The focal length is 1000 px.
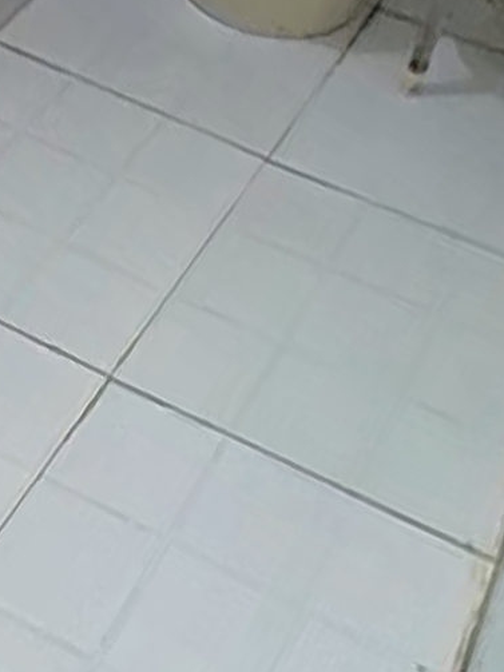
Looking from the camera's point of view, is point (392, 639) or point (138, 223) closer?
point (392, 639)

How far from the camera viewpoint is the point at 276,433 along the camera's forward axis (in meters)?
0.728

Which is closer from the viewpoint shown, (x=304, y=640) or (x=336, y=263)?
(x=304, y=640)

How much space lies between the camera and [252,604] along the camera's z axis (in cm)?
64.4

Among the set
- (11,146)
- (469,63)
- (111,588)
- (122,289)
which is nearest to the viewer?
(111,588)

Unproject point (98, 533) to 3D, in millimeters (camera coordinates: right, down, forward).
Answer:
(-102, 132, 650)

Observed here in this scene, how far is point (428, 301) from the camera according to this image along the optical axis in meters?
0.837

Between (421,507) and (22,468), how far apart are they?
0.277 meters

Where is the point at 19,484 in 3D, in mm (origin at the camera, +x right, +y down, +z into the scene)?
(-157, 101, 659)

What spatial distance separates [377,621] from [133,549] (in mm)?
164

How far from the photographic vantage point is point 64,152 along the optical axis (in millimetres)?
900

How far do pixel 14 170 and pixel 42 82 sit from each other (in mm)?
106

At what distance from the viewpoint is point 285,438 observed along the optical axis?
72.6cm

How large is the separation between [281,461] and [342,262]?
207 mm

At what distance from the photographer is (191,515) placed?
0.672 metres

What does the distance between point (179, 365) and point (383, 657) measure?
0.259 meters

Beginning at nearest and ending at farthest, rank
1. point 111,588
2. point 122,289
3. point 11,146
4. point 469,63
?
point 111,588, point 122,289, point 11,146, point 469,63

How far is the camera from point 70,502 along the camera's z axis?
658 millimetres

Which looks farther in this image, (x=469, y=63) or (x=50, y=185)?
(x=469, y=63)

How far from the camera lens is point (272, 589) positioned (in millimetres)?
651

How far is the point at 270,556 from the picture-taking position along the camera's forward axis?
66.7 centimetres

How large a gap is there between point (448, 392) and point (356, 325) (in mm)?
90

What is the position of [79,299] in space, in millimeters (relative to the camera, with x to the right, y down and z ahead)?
(-138, -29, 790)
